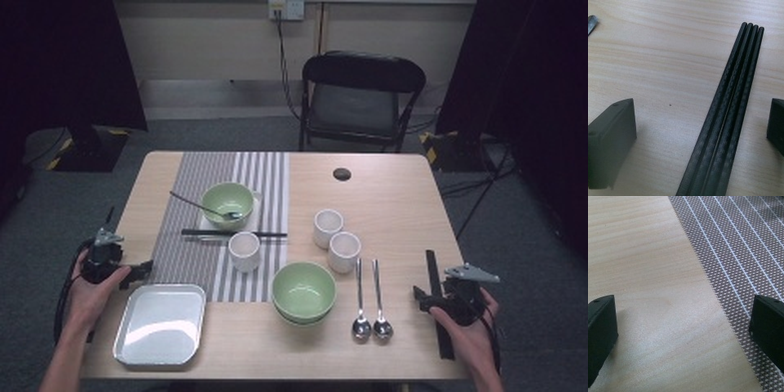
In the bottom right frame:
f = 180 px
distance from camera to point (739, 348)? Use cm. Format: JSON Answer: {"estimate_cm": 10.3}
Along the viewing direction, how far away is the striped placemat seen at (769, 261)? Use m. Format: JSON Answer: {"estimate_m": 0.131}
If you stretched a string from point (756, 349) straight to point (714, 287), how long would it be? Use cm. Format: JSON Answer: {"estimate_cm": 4.3}
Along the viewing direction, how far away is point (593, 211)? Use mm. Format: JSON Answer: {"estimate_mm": 136}
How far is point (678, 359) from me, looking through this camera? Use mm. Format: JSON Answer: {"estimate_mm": 96}
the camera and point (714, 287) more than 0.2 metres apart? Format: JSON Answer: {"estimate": false}
